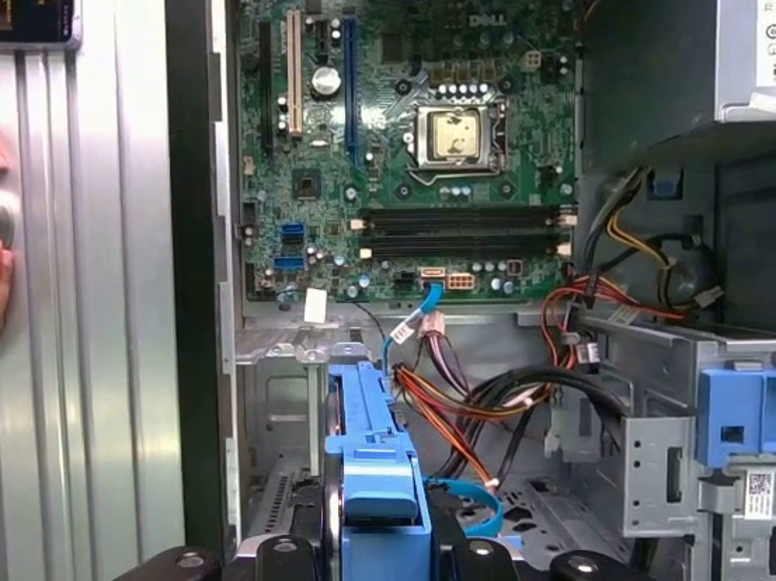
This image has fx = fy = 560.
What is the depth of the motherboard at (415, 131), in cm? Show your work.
Real size ≈ 24.6 cm
Opposite edges: (239, 131), (574, 131)
Size in the image = 574 - 239 = 335 px
Distance from the camera = focal length · real size / size in the image = 560 · 24.6 / 335 = 41.1 cm
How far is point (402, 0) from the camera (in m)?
0.399
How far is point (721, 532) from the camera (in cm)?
27.5
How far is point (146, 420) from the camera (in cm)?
44.5
